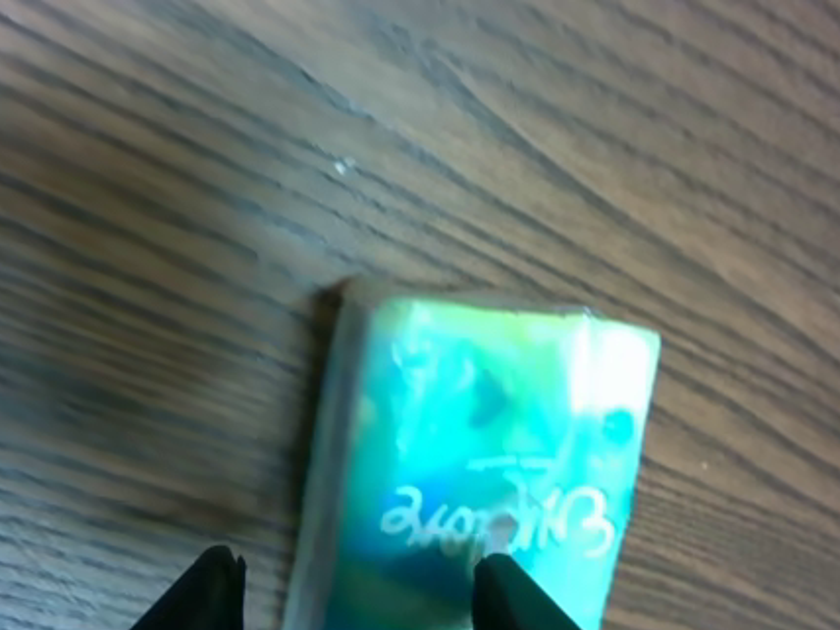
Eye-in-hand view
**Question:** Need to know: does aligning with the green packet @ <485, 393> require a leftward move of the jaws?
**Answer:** no

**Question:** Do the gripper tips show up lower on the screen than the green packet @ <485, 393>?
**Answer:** Yes.

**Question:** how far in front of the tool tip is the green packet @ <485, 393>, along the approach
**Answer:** Looks like 1.1 centimeters.

